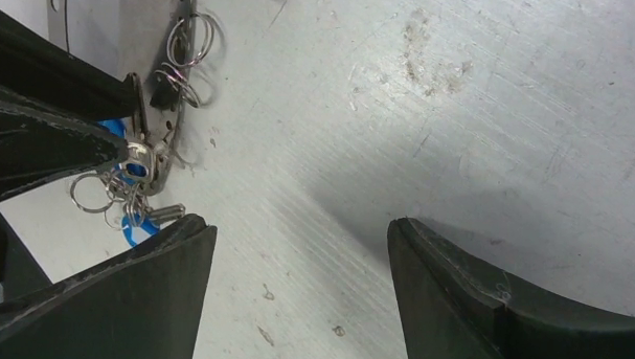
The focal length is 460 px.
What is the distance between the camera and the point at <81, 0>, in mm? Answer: That's 225 mm.
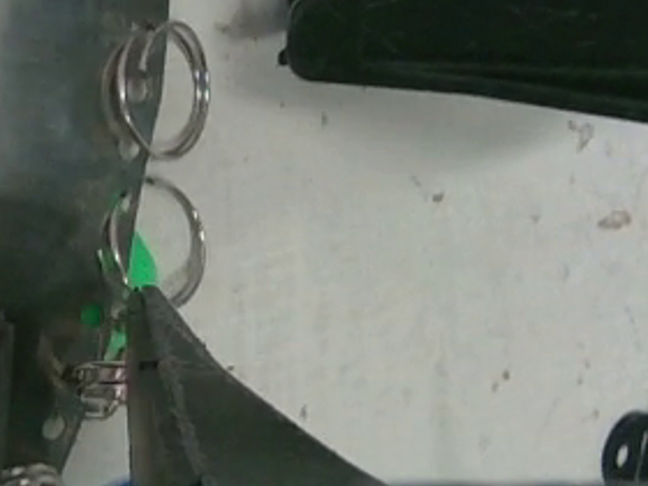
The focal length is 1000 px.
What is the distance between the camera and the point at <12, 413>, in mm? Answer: That's 158 mm.
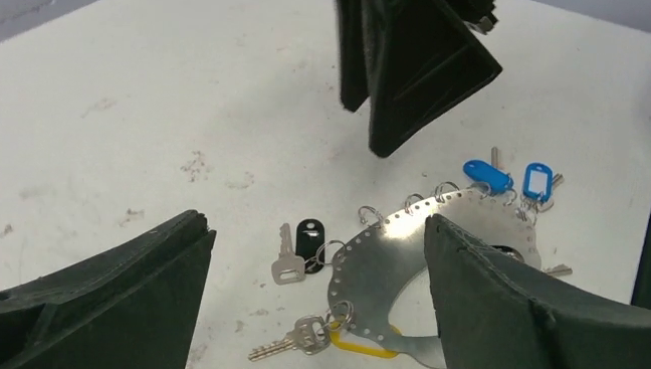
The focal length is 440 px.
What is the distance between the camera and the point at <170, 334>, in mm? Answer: That's 114 mm.
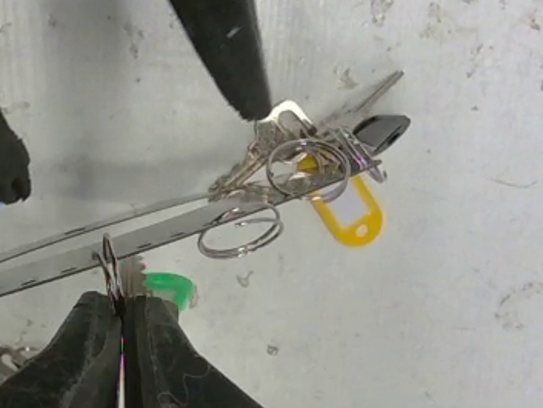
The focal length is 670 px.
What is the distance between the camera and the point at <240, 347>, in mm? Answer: That's 309 mm.
